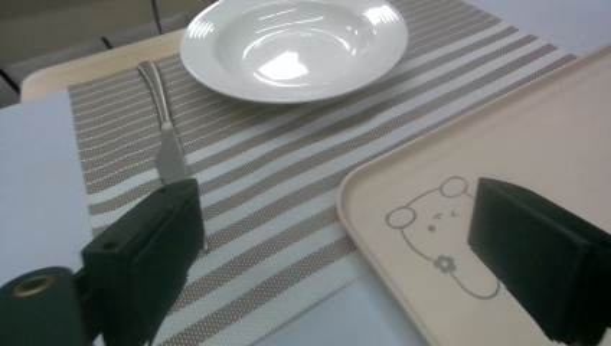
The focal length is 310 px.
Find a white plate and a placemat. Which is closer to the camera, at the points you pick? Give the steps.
White plate: pixel (281, 51), depth ≈ 31.6 cm
Placemat: pixel (273, 154), depth ≈ 24.3 cm
Depths: 24.3 < 31.6
Closer: placemat
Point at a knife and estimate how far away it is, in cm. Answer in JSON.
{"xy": [170, 163], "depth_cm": 24.0}
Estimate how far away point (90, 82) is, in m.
0.311
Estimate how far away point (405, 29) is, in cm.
28.2
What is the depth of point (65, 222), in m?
0.214
